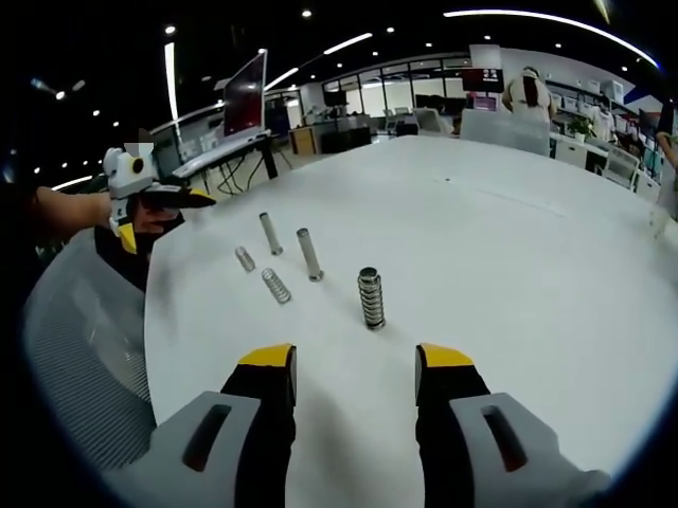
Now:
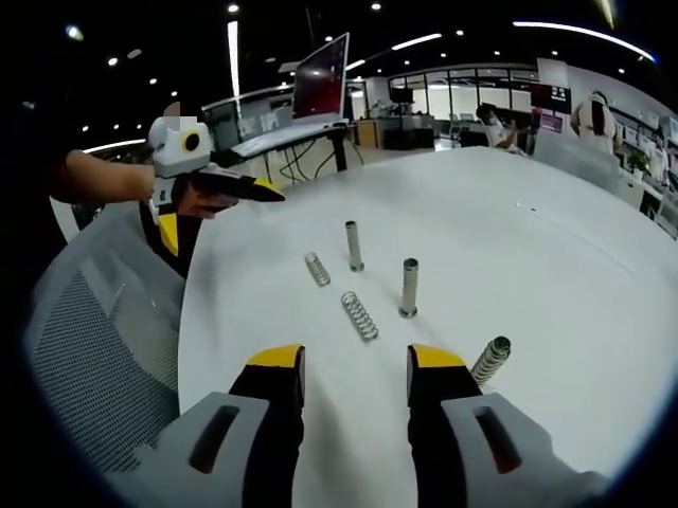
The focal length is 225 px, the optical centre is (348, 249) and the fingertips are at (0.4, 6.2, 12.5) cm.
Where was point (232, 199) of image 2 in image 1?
[175, 211]
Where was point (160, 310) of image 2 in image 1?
[125, 324]
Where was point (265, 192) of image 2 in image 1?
[200, 199]
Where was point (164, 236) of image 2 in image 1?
[125, 243]
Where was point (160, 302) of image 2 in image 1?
[125, 316]
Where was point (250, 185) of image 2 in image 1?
[187, 195]
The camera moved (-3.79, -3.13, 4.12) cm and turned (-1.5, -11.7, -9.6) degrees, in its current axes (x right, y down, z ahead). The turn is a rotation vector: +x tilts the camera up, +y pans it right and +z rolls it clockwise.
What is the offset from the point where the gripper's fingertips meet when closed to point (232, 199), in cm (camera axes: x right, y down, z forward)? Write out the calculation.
Match in image 1: (175, 211)
Lens distortion: too large to triangulate
Estimated depth: about 27.8 cm
Right of the camera: about -16.1 cm
Down from the camera: about -6.9 cm
Offset = (right, down, depth) - fingertips = (-16.1, -6.9, 27.8) - (0.4, 6.2, 12.5) = (-16.5, -13.1, 15.3) cm
Between the fingers? no
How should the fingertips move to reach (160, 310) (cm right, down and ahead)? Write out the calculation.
Match in image 1: (125, 324)
Lens distortion: too large to triangulate
Estimated depth: about 20.4 cm
Right of the camera: about -23.9 cm
Down from the camera: about 7.9 cm
Offset = (right, down, depth) - fingertips = (-23.9, 7.9, 20.4) - (0.4, 6.2, 12.5) = (-24.3, 1.7, 7.9) cm
Between the fingers? no
